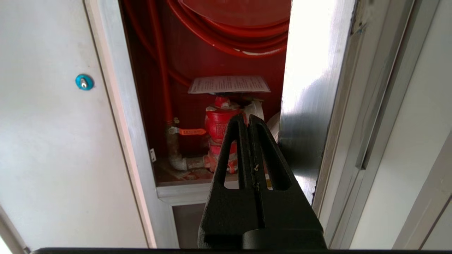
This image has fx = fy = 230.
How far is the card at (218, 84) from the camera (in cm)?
59.5
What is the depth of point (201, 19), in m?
0.518
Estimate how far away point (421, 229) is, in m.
0.558
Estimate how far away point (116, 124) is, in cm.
79.0
